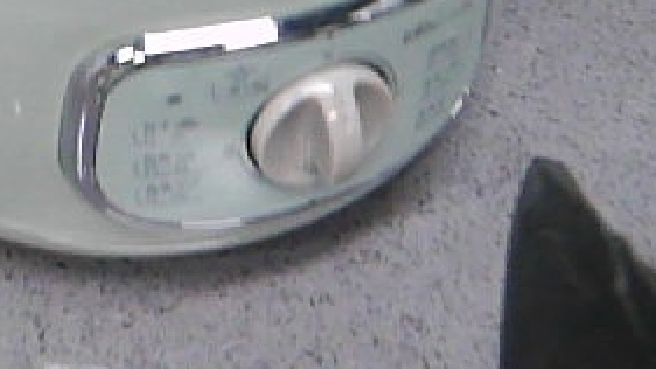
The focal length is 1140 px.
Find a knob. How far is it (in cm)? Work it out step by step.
Position in the image: (323, 127)
Opposite edges: (258, 162), (394, 94)
Apparent span = √((394 − 258)² + (162 − 94)²) = 152 px
Real span ≈ 3.8 cm
Depth = focal length × real span / apparent span = 1140 × 3.8 / 152 = 28.5 cm
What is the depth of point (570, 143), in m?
0.394
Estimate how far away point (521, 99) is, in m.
0.406
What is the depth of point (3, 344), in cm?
33.2
